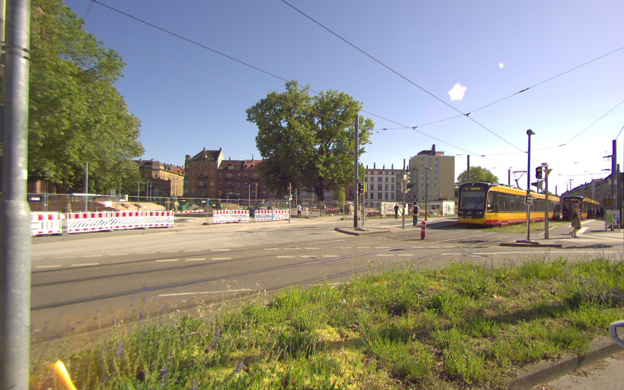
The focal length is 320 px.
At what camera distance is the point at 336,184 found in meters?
60.5

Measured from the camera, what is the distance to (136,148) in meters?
39.2

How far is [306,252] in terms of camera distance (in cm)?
978

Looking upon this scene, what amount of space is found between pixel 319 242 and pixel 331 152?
125 ft

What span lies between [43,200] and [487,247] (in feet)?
209

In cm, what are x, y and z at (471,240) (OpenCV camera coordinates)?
(683, 179, 1390)

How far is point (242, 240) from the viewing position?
12.6m

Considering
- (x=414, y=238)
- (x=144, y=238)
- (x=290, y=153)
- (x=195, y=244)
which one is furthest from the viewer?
(x=290, y=153)

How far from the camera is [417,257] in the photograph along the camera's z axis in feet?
29.5

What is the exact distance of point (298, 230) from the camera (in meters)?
17.8

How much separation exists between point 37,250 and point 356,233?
41.0ft

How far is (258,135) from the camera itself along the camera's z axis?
55.4 meters

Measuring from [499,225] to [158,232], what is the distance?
2327 centimetres

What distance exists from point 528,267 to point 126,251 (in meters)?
10.4

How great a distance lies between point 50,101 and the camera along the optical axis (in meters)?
22.0

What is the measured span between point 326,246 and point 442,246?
4296 mm

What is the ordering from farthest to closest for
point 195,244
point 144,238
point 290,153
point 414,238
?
point 290,153 > point 414,238 > point 144,238 > point 195,244

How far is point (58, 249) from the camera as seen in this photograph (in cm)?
1013

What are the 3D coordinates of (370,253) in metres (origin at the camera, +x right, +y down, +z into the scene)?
(1.71, 1.64, 9.67)

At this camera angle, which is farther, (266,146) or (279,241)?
(266,146)

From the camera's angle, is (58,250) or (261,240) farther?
(261,240)

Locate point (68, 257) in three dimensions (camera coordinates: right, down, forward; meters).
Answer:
(-6.53, 1.52, 8.50)

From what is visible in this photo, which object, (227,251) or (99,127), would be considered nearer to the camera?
(227,251)
